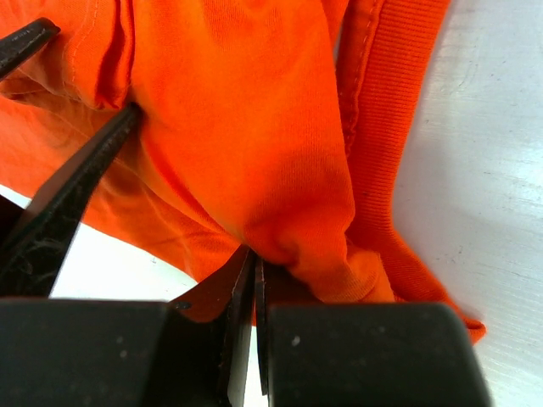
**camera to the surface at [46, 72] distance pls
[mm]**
136 millimetres

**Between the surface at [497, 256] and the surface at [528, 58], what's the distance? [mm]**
57 millimetres

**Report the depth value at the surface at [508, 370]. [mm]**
116 millimetres

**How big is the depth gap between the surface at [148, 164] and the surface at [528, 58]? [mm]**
66 millimetres

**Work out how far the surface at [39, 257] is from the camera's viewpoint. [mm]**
119 millimetres

